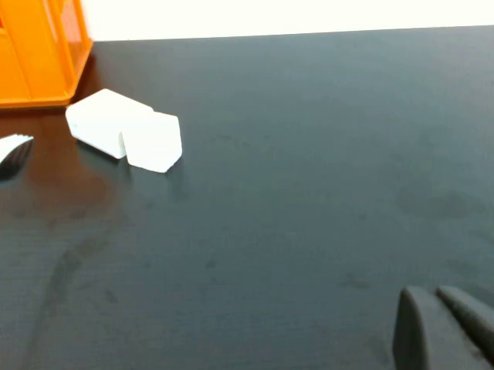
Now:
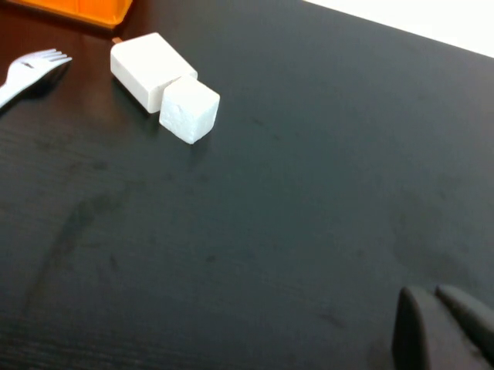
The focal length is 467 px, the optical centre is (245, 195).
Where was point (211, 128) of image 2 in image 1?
[181, 153]
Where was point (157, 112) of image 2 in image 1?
[125, 154]
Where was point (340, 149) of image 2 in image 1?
[312, 137]
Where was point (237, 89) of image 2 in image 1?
[198, 118]
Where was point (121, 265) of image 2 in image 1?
[119, 296]
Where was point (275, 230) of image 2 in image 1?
[270, 221]
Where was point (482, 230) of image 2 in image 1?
[481, 163]
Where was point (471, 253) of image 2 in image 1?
[478, 186]
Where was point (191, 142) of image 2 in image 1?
[164, 170]
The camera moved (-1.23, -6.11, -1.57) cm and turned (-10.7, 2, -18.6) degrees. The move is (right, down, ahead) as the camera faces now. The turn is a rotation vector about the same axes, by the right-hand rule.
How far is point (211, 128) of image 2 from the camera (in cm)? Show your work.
In image 1: (181, 153)
Lens distortion: small
With the camera's turn undone = (181, 153) rotated by (10.7, -2, 18.6) degrees = (194, 42)
Disparity in y = 42 − 128 = -86 px
Pixels from centre = 42 − 195 = -153 px
Depth = (focal length × move down − pixels from centre × move ahead) ÷ disparity = (467 × (-6.11) − (-153) × (-1.57)) ÷ (-86) = (-2853.37 − 240.21) ÷ (-86) = -3093.58 ÷ (-86) = 36.0 cm
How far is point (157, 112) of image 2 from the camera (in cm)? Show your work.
In image 1: (125, 154)
Lens distortion: small
With the camera's turn undone = (125, 154) rotated by (10.7, -2, 18.6) degrees = (137, 23)
Disparity in y = 23 − 112 = -89 px
Pixels from centre = 23 − 195 = -172 px
Depth = (focal length × move down − pixels from centre × move ahead) ÷ disparity = (467 × (-6.11) − (-172) × (-1.57)) ÷ (-89) = (-2853.37 − 270.04) ÷ (-89) = -3123.41 ÷ (-89) = 35.1 cm
